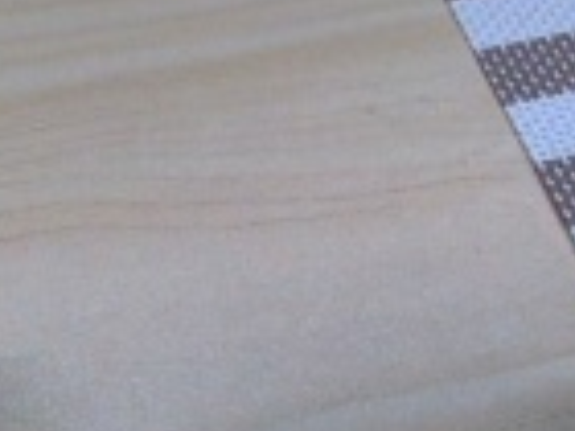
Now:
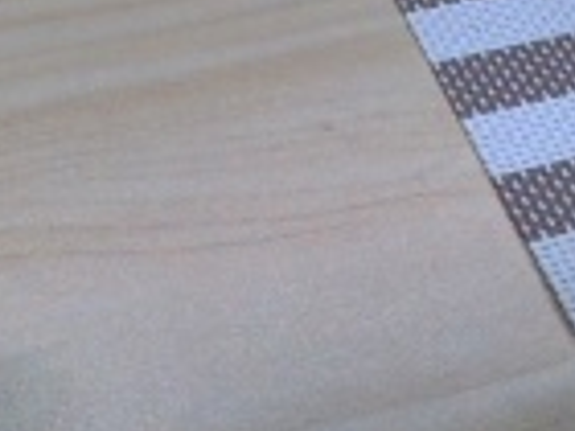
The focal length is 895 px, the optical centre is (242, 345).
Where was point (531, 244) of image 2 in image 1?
[573, 229]
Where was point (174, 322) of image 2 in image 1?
[218, 296]
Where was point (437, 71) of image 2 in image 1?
[480, 59]
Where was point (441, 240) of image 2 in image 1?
[483, 223]
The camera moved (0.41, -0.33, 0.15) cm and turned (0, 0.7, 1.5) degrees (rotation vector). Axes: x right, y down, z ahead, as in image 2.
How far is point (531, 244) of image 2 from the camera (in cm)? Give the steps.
In image 1: (573, 229)
Lens distortion: small
With the camera's turn undone = (573, 229) rotated by (0, -0.7, -1.5) degrees = (557, 221)
Shift in x = 557 - 531 = 26 px
Pixels from centre = 557 - 242 = 315 px
Depth = (focal length * move right - pixels from centre * move ahead) / shift = (895 * 0.41 - 315 * 0.15) / 26 = (366.95 - 47.25) / 26 = 319.7 / 26 = 12.3 cm
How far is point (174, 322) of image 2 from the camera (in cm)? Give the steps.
In image 1: (218, 296)
Lens distortion: small
With the camera's turn undone = (218, 296) rotated by (0, -0.7, -1.5) degrees = (206, 297)
Shift in x = 206 - 174 = 32 px
Pixels from centre = 206 - 242 = -36 px
Depth = (focal length * move right - pixels from centre * move ahead) / shift = (895 * 0.41 - (-36) * 0.15) / 32 = (366.95 - (-5.4)) / 32 = 372.35 / 32 = 11.6 cm
